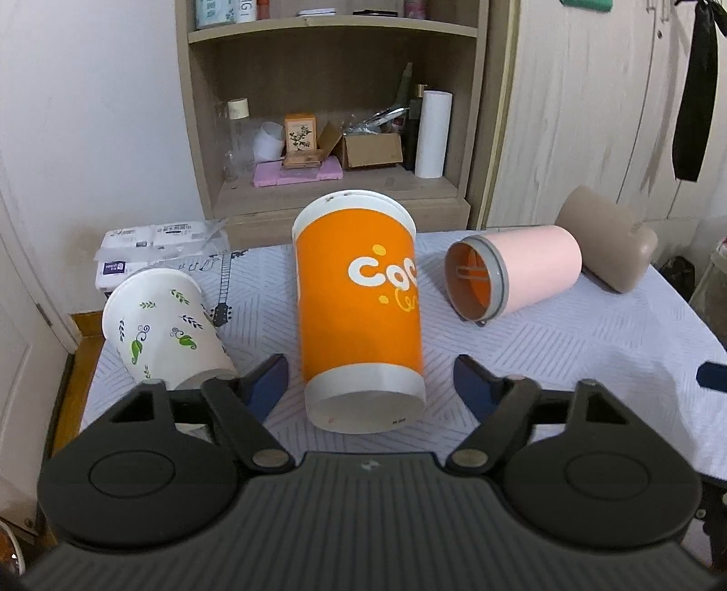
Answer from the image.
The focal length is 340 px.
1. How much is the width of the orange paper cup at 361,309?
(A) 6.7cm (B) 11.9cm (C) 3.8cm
(A) 6.7cm
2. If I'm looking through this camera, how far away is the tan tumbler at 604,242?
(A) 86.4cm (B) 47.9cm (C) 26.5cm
(C) 26.5cm
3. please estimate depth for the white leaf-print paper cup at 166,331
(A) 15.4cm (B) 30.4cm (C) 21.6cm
(A) 15.4cm
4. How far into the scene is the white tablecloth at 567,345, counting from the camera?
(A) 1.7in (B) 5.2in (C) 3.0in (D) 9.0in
(D) 9.0in
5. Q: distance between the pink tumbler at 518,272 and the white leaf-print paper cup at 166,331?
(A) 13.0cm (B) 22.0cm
(B) 22.0cm
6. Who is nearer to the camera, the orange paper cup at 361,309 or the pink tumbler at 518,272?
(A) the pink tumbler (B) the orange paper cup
(B) the orange paper cup
